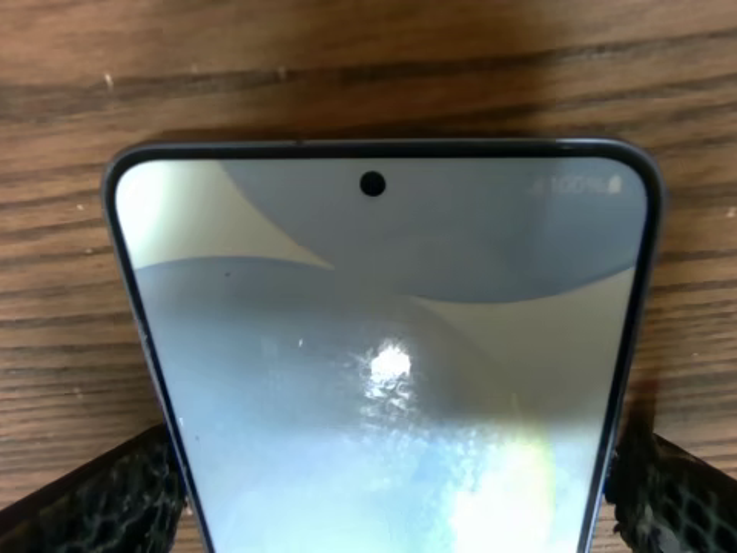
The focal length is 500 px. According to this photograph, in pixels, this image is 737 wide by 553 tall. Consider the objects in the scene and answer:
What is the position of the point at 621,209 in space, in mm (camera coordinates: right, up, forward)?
(36, 9, 67)

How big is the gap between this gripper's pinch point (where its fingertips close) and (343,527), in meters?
0.02

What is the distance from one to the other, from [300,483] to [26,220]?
63 millimetres

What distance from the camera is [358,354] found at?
0.263 feet

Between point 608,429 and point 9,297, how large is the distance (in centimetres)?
10.5

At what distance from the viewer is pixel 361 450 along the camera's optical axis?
8.8 centimetres

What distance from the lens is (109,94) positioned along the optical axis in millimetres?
73

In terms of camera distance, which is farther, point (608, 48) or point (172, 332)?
point (172, 332)

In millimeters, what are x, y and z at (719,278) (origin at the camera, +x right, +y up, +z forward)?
(56, 0, 74)

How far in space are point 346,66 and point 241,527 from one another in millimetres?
86

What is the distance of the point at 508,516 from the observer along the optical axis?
92mm

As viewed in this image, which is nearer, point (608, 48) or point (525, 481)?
point (608, 48)

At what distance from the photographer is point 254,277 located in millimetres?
77

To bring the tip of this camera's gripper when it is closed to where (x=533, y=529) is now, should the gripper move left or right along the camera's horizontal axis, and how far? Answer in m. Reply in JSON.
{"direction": "right", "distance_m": 0.025}

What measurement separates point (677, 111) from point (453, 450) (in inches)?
2.51

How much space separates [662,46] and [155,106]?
0.227ft

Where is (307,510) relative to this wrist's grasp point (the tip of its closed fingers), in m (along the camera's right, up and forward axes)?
(-0.018, -0.010, 0.000)

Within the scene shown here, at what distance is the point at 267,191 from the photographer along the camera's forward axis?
72 millimetres

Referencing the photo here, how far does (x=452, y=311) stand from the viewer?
7.6 cm

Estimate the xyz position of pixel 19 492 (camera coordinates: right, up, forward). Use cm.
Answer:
(-7.5, -4.6, 11.3)

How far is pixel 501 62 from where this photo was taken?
0.212ft

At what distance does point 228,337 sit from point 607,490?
0.259 feet

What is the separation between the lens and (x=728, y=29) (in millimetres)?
60
